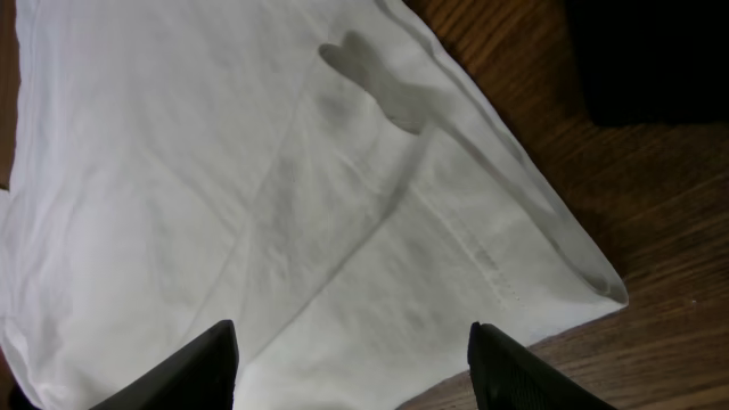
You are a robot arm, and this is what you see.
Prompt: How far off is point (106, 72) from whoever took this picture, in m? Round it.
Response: 0.22 m.

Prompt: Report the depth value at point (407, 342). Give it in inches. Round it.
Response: 6 in.

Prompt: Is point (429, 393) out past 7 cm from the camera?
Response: Yes.

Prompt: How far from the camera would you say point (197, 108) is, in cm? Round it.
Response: 19 cm.

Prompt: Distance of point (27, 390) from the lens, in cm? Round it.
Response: 54 cm.

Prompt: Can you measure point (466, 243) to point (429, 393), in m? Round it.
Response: 0.08 m.

